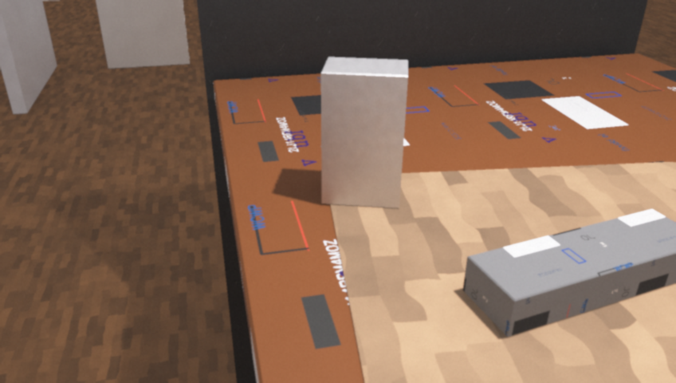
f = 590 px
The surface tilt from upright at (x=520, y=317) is 0°.
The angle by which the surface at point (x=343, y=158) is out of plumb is 0°.
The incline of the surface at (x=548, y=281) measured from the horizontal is 0°.
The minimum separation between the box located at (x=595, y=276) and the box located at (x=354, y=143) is 10.9 cm.
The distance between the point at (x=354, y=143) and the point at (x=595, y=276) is 19.4 cm.
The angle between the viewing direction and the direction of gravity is 61°.
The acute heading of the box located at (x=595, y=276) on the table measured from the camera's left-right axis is 23°.
